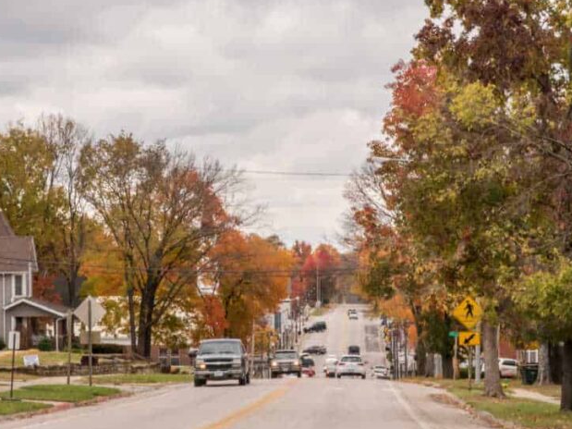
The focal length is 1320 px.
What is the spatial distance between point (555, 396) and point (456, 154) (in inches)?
717

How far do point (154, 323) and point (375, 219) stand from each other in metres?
21.5

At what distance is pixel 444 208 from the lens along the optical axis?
29974 millimetres

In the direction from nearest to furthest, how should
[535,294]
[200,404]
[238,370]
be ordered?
[535,294] < [200,404] < [238,370]

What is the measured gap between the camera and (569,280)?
84.6 feet

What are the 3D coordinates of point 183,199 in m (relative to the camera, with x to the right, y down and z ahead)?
(-5.74, -0.85, 73.68)

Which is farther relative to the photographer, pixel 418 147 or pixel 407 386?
pixel 407 386

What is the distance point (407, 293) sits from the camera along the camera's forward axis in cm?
5712

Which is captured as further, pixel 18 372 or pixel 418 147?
pixel 18 372

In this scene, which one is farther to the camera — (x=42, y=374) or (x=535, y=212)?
(x=42, y=374)

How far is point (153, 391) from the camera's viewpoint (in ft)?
153

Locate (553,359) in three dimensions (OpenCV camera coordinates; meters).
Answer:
(13.14, 7.09, 64.62)

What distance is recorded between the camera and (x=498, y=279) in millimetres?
29716

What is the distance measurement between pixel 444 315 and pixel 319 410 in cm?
3812

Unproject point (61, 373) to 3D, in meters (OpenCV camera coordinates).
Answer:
(-9.61, 6.78, 56.37)

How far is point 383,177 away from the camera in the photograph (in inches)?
1952

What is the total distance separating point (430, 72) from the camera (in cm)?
4934

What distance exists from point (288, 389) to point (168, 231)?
29.0m

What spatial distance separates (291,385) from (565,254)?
24.1 metres

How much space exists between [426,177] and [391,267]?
86.9 feet

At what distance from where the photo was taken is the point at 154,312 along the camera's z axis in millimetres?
78144

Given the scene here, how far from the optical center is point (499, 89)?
2953cm

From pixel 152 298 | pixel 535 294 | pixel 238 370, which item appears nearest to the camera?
pixel 535 294
